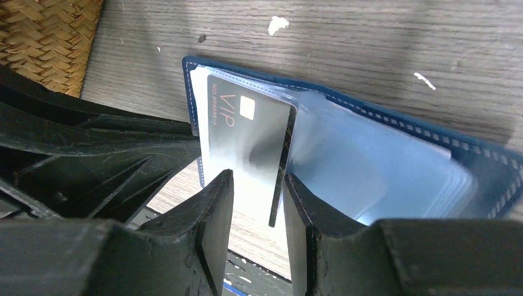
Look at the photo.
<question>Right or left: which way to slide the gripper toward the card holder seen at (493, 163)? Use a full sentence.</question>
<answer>To line up with the card holder seen at (493, 163), the gripper must shift right.</answer>
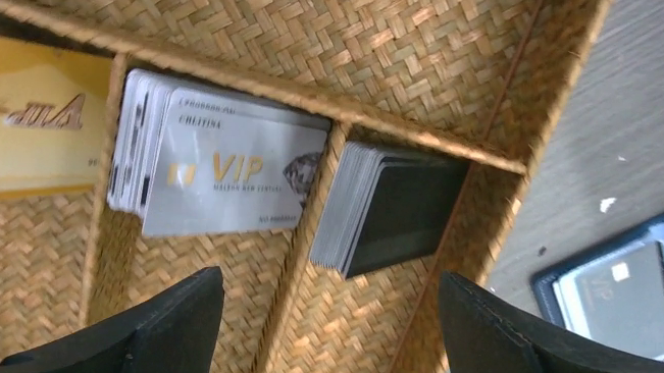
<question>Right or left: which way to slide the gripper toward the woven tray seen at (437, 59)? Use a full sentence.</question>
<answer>To line up with the woven tray seen at (437, 59), the gripper must shift right.</answer>
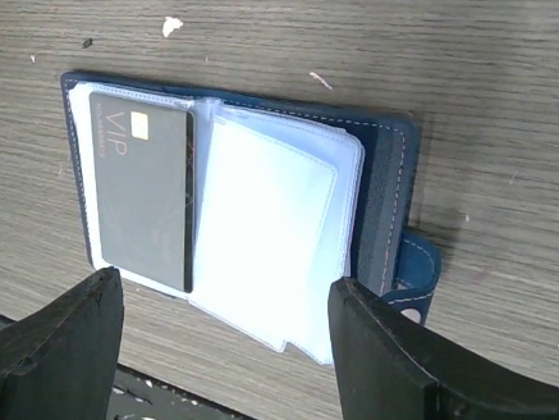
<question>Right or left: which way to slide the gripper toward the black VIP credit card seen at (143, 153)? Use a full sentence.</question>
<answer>To line up with the black VIP credit card seen at (143, 153), the gripper must shift left.</answer>
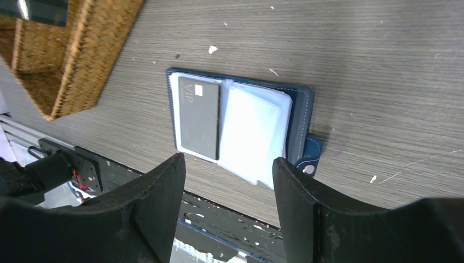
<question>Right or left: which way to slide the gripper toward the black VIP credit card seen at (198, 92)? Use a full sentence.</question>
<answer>To line up with the black VIP credit card seen at (198, 92), the gripper must shift left.</answer>
